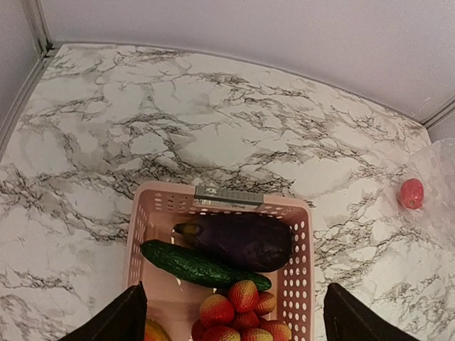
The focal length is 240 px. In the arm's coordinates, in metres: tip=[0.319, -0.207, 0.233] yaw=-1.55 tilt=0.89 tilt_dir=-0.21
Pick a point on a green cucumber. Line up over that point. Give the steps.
Green cucumber: at (193, 263)
Where the gripper would land: (189, 284)
Gap right in the picture ≈ 0.001 m
Gap up in the picture ≈ 0.026 m
Picture right, in the arm's axes = (cos(yaw), sin(yaw)) = (cos(-1.55), sin(-1.55)) = (0.021, -1.000)
Picture up, in the arm's axes = (-sin(yaw), cos(yaw)) = (1.000, 0.021)
Move = gap right × picture right + gap up × picture up = 0.001 × (0.021, -1.000) + 0.026 × (1.000, 0.021) = (0.026, 0.000) m
New position = tip + move = (0.319, -0.207) + (0.026, 0.000) = (0.345, -0.207) m
Distance to move = √(0.026² + 0.000²) = 0.026 m
Lined up before moving (within 0.02 m)? 0.026 ≥ 0.02, so no
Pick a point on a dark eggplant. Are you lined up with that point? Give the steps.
Dark eggplant: at (241, 240)
Where the gripper would land: (189, 284)
Gap right in the picture ≈ 0.054 m
Gap up in the picture ≈ 0.053 m
Picture right, in the arm's axes = (cos(yaw), sin(yaw)) = (cos(-1.55), sin(-1.55)) = (0.021, -1.000)
Picture up, in the arm's axes = (-sin(yaw), cos(yaw)) = (1.000, 0.021)
Move = gap right × picture right + gap up × picture up = 0.054 × (0.021, -1.000) + 0.053 × (1.000, 0.021) = (0.054, -0.053) m
New position = tip + move = (0.319, -0.207) + (0.054, -0.053) = (0.373, -0.260) m
Distance to move = √(0.054² + (-0.053)²) = 0.076 m
Lined up (within 0.02 m)? 0.076 ≥ 0.02, so no
